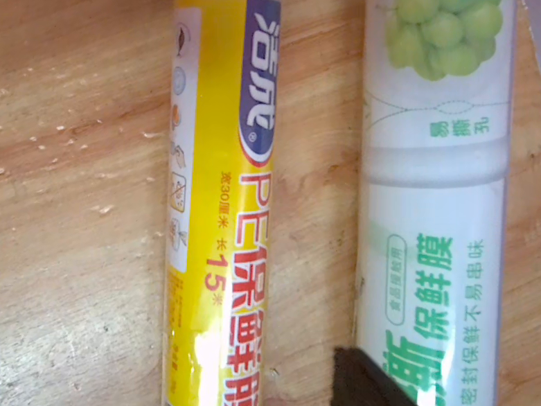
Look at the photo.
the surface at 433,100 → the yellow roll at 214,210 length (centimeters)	8.2
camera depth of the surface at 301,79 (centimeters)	20.4
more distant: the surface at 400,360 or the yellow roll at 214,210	surface at 400,360
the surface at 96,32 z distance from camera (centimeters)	17.4
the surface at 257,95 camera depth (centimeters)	16.2
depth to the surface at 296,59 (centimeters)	20.1
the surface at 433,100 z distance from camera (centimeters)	17.3
